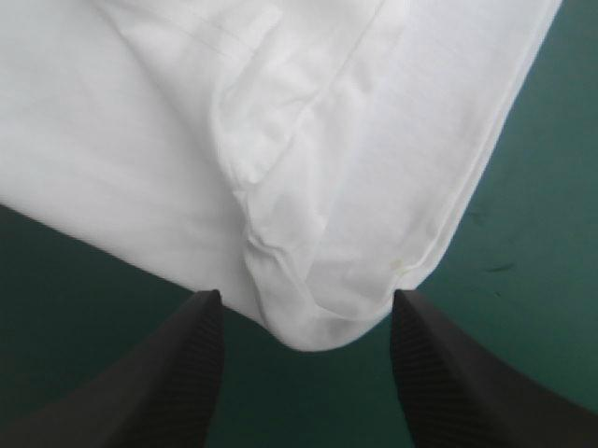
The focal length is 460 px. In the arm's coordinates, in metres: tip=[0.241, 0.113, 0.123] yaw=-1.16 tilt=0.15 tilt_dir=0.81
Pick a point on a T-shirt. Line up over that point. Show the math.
T-shirt: pixel (327, 318)
Spot straight below the gripper: (308, 265)
Error right in the image ≈ 0.008 m
Error up in the image ≈ -0.018 m
Image right, in the arm's axes = (cos(yaw), sin(yaw)) = (cos(-1.16), sin(-1.16)) = (0.399, -0.917)
Image up, in the arm's axes = (-sin(yaw), cos(yaw)) = (0.917, 0.399)
Move = error right × image right + error up × image up = 0.008 × (0.399, -0.917) + (-0.018) × (0.917, 0.399) = (-0.013, -0.015) m
Target = tip + move = (0.241, 0.113) + (-0.013, -0.015) = (0.228, 0.098) m
Length of the move = √((-0.013)² + (-0.015)²) = 0.01985 m
Already lined up (within 0.02 m)? 0.01985 < 0.02, so yes
